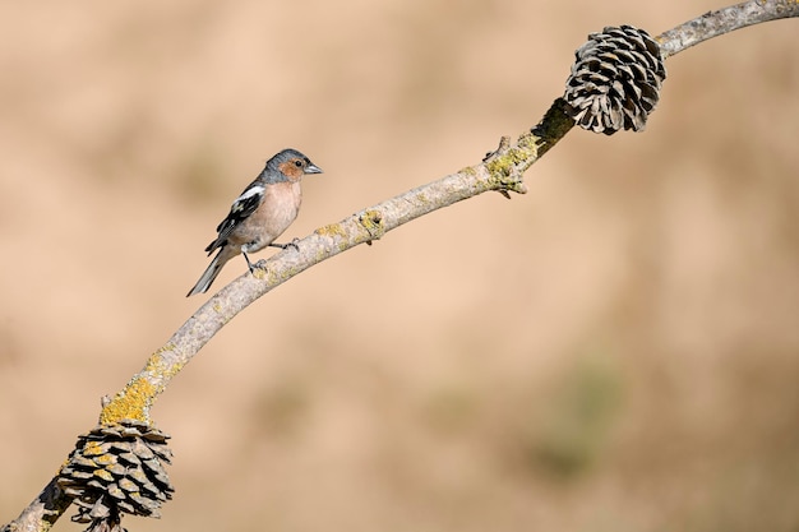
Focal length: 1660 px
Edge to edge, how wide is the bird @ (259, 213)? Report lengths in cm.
6 cm.
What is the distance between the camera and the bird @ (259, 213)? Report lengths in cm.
137 cm.
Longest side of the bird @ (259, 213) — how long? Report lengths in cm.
15 cm.
